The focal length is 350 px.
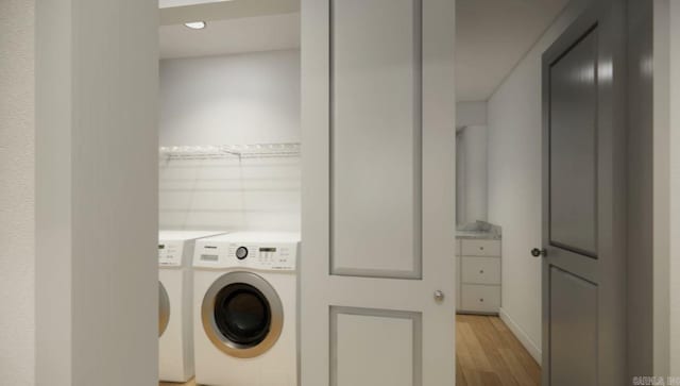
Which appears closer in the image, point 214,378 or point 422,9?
point 422,9

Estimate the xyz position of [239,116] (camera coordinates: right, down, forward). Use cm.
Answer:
(-88, -67, 304)

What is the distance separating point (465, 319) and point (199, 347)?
2.72m

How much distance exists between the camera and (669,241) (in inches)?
49.1

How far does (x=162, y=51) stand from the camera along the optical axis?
9.95ft

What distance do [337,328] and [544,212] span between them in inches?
55.8

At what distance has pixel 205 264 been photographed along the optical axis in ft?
7.59

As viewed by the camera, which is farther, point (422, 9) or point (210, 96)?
point (210, 96)

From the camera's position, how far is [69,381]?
0.48 m

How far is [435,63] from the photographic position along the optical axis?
4.93ft

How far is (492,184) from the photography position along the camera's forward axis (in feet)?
13.8

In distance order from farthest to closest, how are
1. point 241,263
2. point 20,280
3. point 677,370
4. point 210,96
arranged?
point 210,96
point 241,263
point 677,370
point 20,280

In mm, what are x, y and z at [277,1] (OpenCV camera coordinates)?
(-320, -984, 1791)

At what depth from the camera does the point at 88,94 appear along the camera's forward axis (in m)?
0.50

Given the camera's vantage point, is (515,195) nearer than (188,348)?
No

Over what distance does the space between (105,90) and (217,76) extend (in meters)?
2.80

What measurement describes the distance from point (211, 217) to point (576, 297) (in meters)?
2.69

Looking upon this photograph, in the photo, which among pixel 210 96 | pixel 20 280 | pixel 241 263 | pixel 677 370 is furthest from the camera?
pixel 210 96

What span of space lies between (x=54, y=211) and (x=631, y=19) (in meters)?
1.92

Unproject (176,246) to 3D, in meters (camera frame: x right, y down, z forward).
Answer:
(-1.10, 0.36, 2.35)

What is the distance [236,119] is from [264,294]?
158cm

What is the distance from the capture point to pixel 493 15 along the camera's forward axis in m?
2.42

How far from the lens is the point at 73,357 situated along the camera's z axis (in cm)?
48
